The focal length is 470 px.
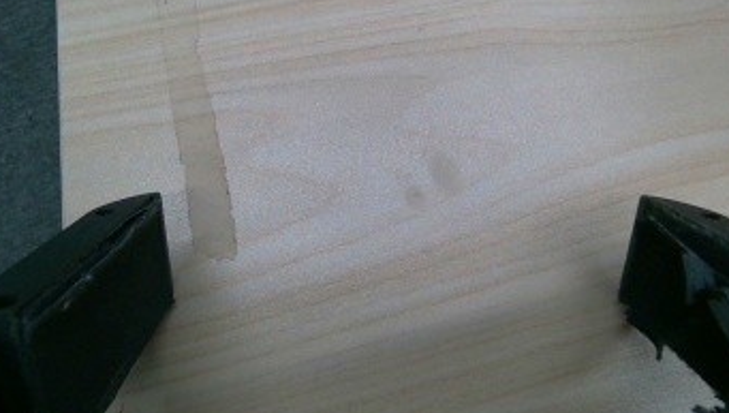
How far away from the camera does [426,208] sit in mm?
103

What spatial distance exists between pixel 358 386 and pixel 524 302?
0.038 m

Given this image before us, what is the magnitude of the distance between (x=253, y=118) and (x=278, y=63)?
0.053ft

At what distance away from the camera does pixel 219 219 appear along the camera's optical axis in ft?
0.330

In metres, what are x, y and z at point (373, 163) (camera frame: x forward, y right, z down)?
(0.106, 0.002, -0.010)

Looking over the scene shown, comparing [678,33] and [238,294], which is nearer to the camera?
[238,294]

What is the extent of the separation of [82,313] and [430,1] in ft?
0.343

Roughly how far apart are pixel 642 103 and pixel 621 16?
25mm

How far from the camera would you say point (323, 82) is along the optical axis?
4.39 inches

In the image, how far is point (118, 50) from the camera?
113 millimetres

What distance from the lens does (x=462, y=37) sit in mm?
116

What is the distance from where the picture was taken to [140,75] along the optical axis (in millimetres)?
111

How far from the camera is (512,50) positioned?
115 mm

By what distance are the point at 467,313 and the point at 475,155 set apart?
3.6 cm

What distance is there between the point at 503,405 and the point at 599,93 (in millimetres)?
75

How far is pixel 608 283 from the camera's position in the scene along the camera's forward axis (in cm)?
9.9

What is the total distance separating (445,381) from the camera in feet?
0.302

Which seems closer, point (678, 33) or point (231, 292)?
point (231, 292)

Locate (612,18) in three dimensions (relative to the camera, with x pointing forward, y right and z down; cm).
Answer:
(11.8, 6.4, -4.8)

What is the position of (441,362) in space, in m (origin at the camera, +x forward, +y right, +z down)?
(0.093, 0.015, 0.031)
